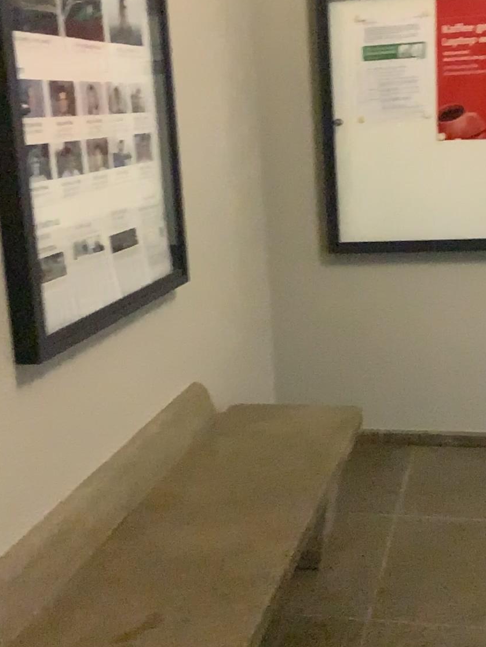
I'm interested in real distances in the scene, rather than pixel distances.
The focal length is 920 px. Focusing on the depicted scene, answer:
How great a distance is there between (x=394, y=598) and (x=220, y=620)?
104cm

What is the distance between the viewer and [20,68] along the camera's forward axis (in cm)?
203

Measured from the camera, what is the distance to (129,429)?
2659mm

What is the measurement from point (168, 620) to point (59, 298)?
2.57 ft

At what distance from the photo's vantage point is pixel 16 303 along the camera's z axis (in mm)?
2044

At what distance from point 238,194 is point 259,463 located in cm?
131

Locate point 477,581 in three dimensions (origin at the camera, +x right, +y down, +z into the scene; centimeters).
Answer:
(73, 81, 290)

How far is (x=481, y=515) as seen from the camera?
131 inches

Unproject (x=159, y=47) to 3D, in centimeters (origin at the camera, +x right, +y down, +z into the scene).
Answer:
(-25, -84, 278)

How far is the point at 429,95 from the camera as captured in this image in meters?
3.71

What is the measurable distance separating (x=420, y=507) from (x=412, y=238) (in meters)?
1.14

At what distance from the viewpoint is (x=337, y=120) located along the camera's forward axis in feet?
12.6

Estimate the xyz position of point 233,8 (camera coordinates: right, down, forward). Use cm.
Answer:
(-4, -125, 358)

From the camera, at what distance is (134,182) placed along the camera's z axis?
2643 millimetres

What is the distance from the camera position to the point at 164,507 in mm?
2542

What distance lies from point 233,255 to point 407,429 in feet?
3.79

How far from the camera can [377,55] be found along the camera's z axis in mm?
3727
